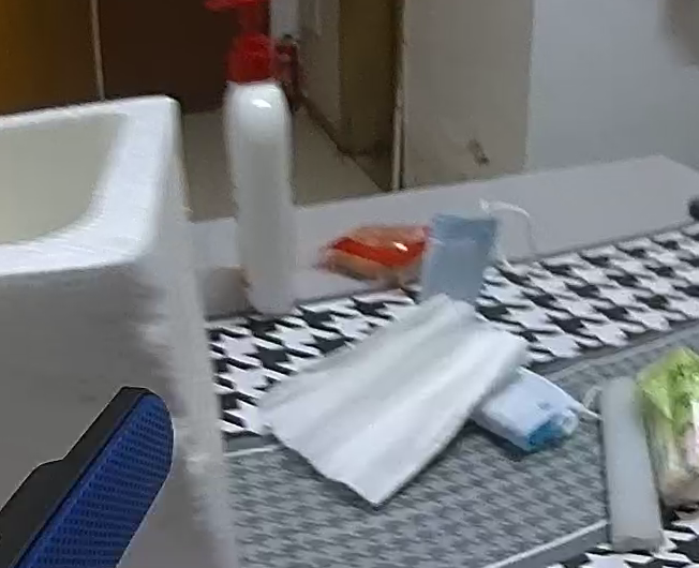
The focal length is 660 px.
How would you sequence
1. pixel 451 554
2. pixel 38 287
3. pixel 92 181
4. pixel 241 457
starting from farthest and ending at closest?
pixel 241 457, pixel 92 181, pixel 451 554, pixel 38 287

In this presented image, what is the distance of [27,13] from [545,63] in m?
1.595

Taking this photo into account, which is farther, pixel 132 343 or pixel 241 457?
pixel 241 457

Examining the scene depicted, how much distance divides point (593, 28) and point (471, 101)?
0.420 m

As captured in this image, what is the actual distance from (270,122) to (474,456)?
0.213 m

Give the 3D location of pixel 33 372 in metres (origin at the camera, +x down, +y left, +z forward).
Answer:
(0.024, 0.080, 0.154)

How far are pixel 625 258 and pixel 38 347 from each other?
0.428 metres

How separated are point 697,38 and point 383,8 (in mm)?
1543

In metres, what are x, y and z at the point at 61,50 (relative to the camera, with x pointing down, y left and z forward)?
(-0.901, 1.209, 2.404)

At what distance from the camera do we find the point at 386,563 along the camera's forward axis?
25.4cm

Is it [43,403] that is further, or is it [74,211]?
[74,211]

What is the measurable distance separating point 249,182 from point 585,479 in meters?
0.243

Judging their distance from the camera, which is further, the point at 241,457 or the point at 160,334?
the point at 241,457

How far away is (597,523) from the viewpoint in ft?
0.853

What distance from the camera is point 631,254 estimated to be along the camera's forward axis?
0.472m

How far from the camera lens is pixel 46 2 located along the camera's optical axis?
2.090 m

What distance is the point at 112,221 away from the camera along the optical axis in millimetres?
163

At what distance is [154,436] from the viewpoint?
0.355ft

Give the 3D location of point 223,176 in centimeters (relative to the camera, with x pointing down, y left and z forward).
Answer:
(-45.5, 55.3, 281.2)

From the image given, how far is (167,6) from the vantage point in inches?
134.73

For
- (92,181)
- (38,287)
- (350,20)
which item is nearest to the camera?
(38,287)

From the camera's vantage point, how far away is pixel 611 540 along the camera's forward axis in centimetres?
24.9

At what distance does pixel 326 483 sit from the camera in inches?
11.64
